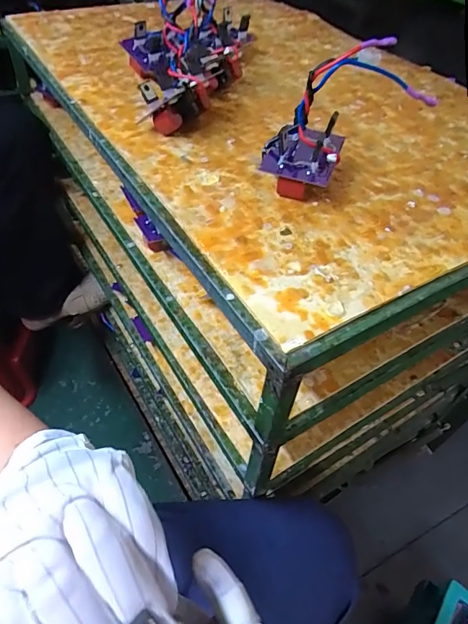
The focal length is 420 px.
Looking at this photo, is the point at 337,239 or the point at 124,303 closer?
the point at 337,239

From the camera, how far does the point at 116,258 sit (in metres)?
0.709

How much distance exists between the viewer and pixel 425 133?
1.709 feet

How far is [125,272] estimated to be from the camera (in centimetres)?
69.2

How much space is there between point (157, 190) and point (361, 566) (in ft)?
3.004

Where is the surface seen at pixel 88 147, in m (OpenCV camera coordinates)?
(-0.239, -0.270, 0.698)

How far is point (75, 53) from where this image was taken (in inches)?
25.33

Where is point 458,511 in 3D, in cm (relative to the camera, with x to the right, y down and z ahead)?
(55.8, 49.5, 105.2)

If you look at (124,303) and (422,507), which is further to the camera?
(422,507)

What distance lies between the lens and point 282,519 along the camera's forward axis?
0.458 metres

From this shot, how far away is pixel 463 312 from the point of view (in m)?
0.502

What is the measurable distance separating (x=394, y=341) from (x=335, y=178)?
0.613 ft

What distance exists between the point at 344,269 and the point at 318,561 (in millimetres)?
307

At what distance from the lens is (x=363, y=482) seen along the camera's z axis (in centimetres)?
105.7

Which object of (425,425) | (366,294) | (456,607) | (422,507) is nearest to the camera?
(366,294)

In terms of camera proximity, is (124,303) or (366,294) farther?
(124,303)

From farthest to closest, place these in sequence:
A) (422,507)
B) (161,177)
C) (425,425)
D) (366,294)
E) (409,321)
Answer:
1. (422,507)
2. (425,425)
3. (409,321)
4. (161,177)
5. (366,294)

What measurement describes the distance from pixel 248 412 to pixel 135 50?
1.664 feet

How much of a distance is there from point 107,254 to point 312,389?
451 mm

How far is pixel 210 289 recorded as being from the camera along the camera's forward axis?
0.352 meters

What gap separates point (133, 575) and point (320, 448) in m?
0.375

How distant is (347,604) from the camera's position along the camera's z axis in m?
0.464

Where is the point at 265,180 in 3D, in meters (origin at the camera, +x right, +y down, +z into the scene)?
(0.032, -0.133, 0.431)
